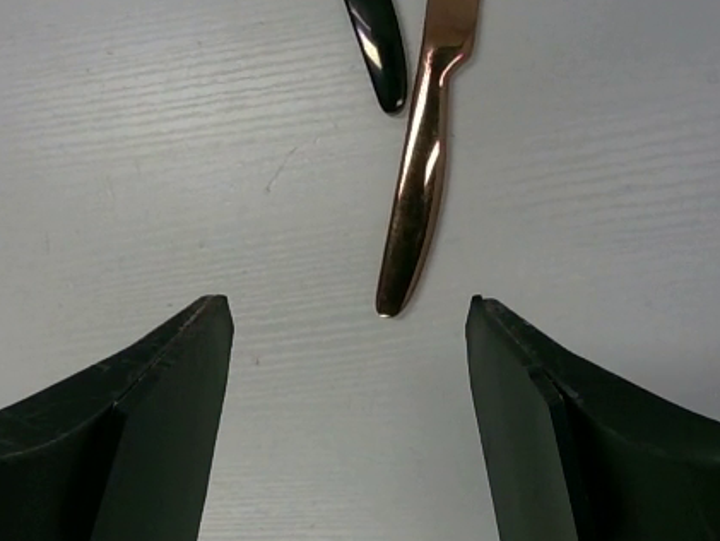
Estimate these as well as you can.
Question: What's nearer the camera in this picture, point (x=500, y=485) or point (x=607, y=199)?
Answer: point (x=500, y=485)

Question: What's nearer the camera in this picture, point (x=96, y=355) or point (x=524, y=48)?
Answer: point (x=524, y=48)

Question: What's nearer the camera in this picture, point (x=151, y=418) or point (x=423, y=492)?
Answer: point (x=151, y=418)

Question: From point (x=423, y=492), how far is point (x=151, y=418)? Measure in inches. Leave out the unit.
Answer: 7.4

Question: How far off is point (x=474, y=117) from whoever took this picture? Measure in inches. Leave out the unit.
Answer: 9.8

